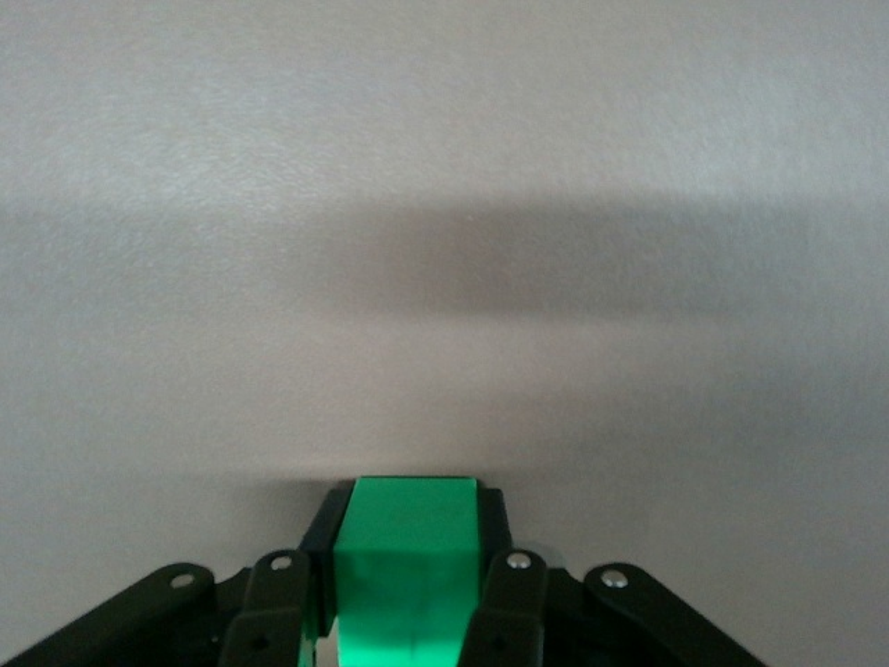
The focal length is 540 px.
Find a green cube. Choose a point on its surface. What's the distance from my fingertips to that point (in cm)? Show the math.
Where the fingertips would meet: at (414, 543), depth ≈ 16.4 cm
Green cube: at (406, 552), depth ≈ 12.2 cm
Forward = object depth - fingertip depth = 12.2 - 16.4 = -4.2 cm
Right of the fingertips ≈ 0.1 cm
Down from the fingertips ≈ -1.4 cm
Total distance = √(forward² + right² + down²) = √((-4.2)² + 0.1² + (-1.4)²) = 4.4 cm
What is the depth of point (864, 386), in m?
0.151
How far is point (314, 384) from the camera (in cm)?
14.9
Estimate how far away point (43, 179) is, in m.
0.136
